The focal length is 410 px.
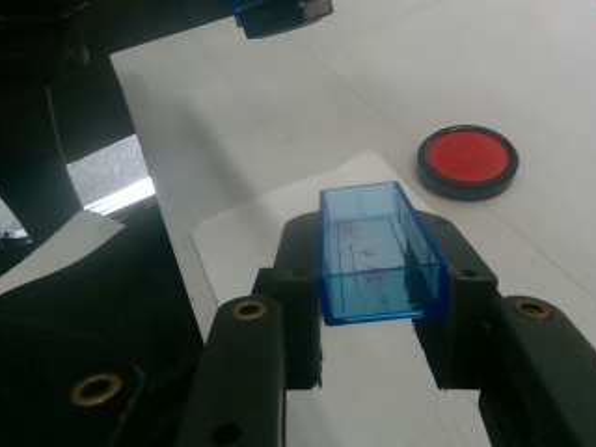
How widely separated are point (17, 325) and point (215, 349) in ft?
0.848

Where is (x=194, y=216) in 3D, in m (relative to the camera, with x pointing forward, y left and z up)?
(0.307, 0.076, 0.005)

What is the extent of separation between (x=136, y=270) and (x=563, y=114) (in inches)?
13.58

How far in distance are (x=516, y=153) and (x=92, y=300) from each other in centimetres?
30.7

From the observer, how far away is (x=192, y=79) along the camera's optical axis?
0.442 m

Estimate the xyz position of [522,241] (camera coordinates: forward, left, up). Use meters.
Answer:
(0.238, -0.138, -0.011)

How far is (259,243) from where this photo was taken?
0.278m

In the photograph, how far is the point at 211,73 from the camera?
0.444m

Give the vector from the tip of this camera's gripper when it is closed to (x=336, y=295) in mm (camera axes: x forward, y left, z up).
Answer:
(-33, 10, -8)

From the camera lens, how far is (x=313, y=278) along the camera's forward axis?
0.256 feet

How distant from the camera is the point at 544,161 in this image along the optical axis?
276 millimetres

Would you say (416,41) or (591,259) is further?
(416,41)

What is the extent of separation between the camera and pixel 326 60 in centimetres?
42.1

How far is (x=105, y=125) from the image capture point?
124.4 cm

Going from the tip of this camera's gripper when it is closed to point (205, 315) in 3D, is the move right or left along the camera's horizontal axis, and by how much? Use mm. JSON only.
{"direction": "left", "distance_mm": 73}

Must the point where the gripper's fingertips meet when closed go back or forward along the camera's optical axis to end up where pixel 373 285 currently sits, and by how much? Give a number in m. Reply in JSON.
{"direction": "back", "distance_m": 0.034}

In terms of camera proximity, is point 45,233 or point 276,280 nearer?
point 276,280

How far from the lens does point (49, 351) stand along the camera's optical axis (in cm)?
24.9

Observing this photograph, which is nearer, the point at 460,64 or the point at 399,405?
the point at 399,405

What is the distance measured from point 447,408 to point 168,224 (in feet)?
0.730

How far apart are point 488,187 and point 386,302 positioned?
21.4 cm

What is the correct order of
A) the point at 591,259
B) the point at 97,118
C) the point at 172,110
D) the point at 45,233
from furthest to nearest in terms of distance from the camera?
the point at 97,118 > the point at 45,233 > the point at 172,110 > the point at 591,259

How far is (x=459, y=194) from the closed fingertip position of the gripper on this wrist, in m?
0.180

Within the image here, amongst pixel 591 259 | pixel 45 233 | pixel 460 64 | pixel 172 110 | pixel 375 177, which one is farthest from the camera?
pixel 45 233

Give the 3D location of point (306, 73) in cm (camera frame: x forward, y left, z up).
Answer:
(41.1, -0.9, 15.2)

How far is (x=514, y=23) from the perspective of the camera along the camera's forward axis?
0.406 meters

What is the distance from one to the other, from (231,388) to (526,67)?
403 millimetres
